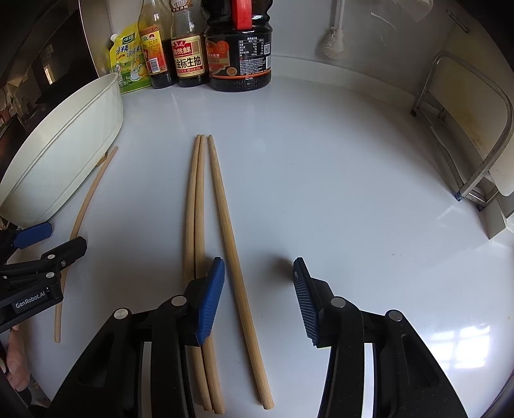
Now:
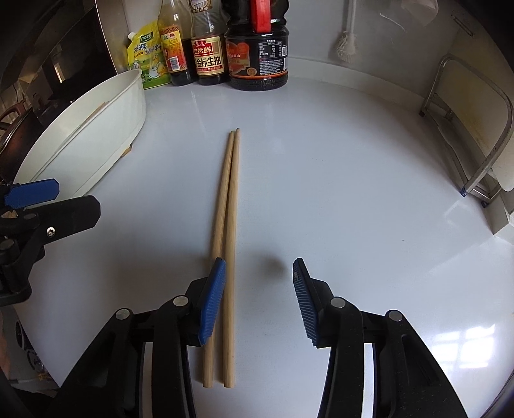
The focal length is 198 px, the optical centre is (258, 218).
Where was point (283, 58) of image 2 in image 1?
[265, 56]
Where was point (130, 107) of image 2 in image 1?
[104, 114]
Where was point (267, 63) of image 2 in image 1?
[248, 62]
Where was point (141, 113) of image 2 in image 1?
[116, 119]
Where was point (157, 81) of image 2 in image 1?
[138, 84]
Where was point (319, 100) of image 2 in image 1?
[303, 100]
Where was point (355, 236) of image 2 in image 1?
[339, 253]
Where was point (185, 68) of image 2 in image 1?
[165, 69]
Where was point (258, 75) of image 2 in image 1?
[238, 74]
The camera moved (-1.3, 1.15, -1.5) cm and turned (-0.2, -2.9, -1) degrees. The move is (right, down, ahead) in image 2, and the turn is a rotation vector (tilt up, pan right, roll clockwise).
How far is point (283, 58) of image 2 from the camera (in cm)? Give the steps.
Match in image 1: (265, 56)
Lens distortion: too large to triangulate
Depth by eye ≈ 22.9 cm
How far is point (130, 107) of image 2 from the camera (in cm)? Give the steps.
Match in image 1: (104, 114)
Lens distortion: too large to triangulate
Depth by eye ≈ 17.7 cm
